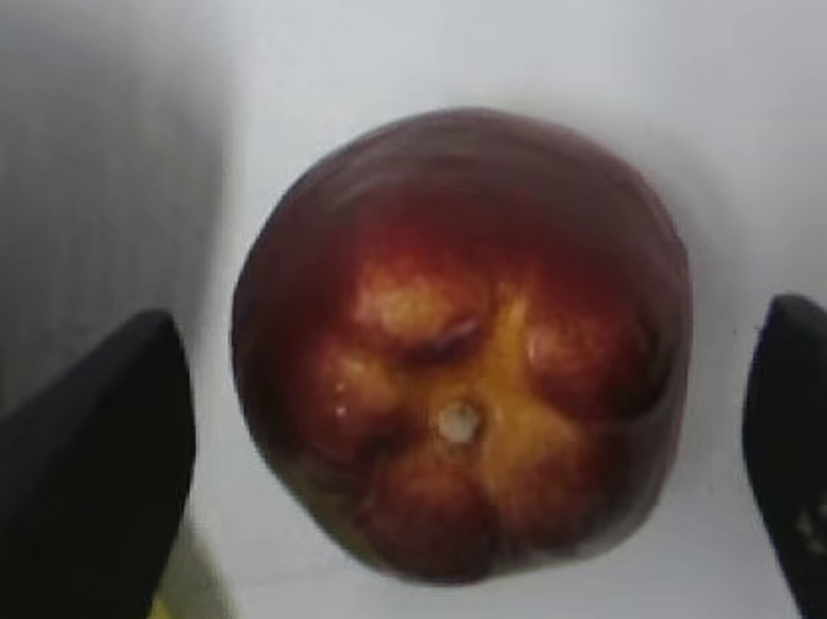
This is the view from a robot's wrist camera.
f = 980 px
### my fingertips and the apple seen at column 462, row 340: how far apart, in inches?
0.7 inches

